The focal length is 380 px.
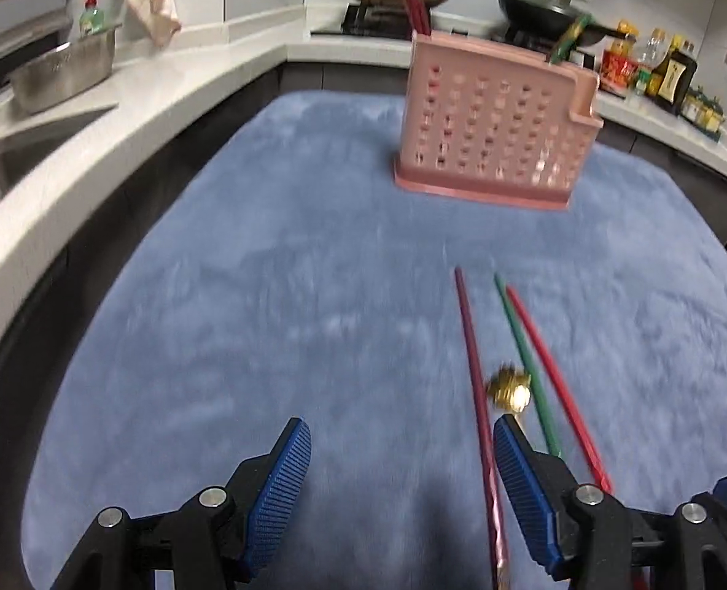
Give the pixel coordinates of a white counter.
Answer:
(91, 127)

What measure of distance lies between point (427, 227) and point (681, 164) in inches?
33.52

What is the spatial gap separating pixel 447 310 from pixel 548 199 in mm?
193

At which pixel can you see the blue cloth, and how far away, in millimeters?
[275, 324], 237 millimeters

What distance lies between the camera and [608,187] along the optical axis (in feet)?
1.33

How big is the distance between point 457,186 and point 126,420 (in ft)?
1.08

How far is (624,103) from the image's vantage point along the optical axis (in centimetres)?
63.4

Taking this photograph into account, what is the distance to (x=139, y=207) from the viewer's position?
1.210 feet

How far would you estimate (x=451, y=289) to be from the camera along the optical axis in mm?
264

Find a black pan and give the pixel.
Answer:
(552, 8)

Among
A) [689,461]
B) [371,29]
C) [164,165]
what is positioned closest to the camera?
[689,461]

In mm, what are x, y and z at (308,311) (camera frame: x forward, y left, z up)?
(244, 36, -11)

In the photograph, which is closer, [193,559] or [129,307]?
[193,559]

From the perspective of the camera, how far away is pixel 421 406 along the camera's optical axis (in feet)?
0.66

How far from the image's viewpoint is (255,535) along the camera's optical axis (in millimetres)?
66

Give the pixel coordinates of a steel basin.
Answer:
[61, 71]

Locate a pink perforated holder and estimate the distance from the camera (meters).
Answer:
(496, 127), 0.290 meters

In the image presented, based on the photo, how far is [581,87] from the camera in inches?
11.50

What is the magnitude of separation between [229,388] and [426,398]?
0.11 metres

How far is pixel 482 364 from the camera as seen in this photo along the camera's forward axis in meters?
0.22

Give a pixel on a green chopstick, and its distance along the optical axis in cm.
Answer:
[535,384], 21.2 cm

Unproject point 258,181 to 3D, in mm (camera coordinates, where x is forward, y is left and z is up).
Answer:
(349, 104, 112)

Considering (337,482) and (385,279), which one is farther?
(385,279)
